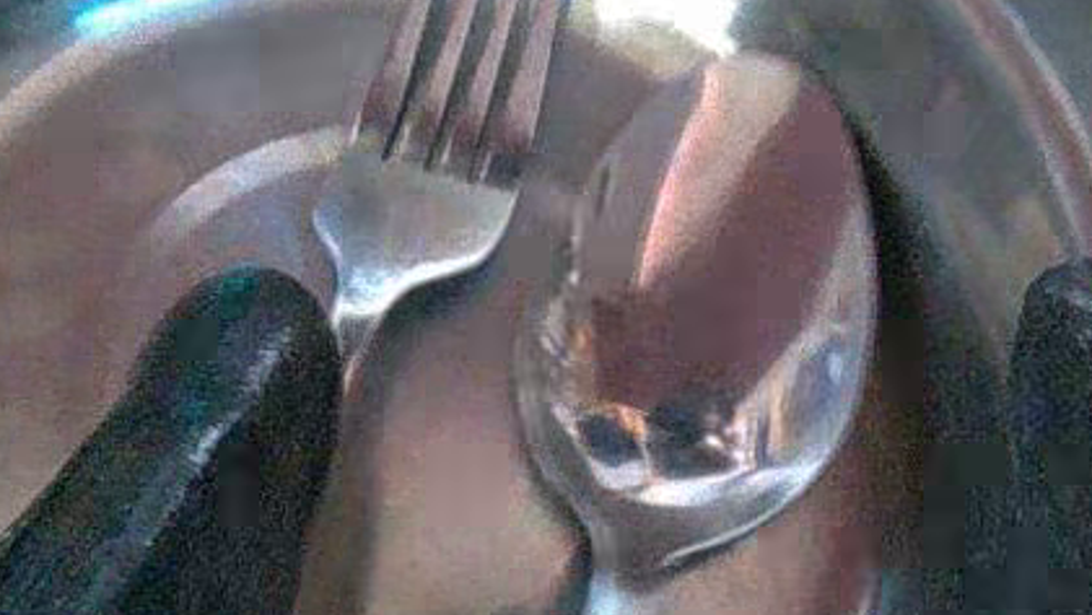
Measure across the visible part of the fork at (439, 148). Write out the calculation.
Actual size ≈ 2.3 cm
Edge pixels: (357, 112), (518, 183)
Apparent size = sqrt((518 - 357)^2 + (183 - 112)^2) = 176 px
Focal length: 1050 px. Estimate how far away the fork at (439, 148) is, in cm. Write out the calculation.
Depth = focal length * actual size / apparent size = 1050 * 2.3 / 176 = 13.7 cm
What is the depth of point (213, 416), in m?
0.077
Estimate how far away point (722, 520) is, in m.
0.115
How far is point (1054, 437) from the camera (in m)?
0.088
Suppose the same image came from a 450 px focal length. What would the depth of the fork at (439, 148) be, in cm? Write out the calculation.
Depth = focal length * actual size / apparent size = 450 * 2.3 / 176 = 5.9 cm
